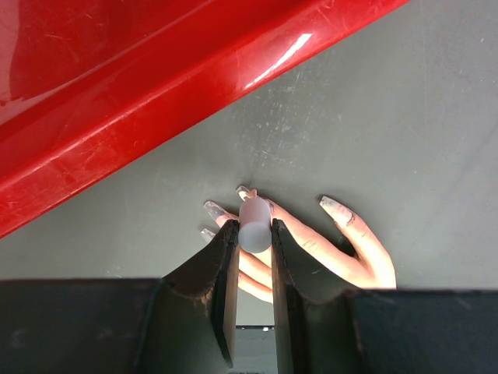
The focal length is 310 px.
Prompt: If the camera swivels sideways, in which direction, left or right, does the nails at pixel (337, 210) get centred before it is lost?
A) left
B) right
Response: B

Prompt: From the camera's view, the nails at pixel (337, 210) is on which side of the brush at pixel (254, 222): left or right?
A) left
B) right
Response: B

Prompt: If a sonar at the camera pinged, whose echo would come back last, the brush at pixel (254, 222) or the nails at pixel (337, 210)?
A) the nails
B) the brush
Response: A

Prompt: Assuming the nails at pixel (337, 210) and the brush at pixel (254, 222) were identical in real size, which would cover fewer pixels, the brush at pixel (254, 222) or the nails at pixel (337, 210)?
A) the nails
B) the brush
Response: A

